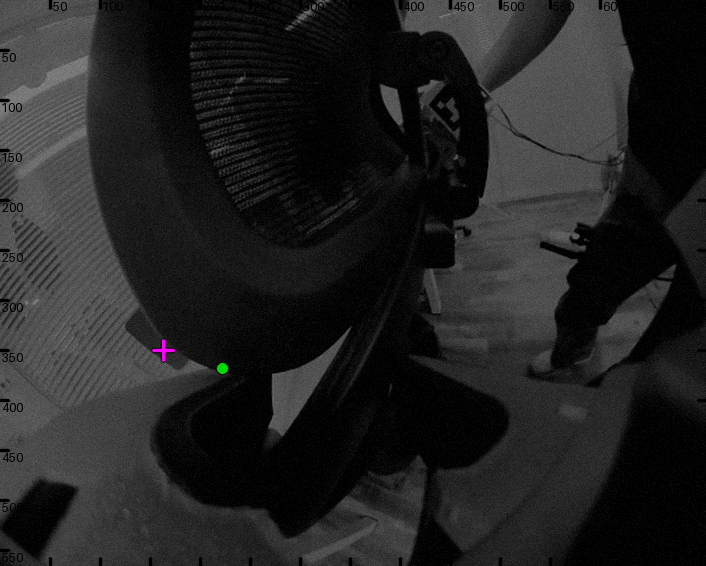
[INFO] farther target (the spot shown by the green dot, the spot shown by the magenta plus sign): the spot shown by the magenta plus sign
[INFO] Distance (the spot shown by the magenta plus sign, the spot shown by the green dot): 72.5 centimeters
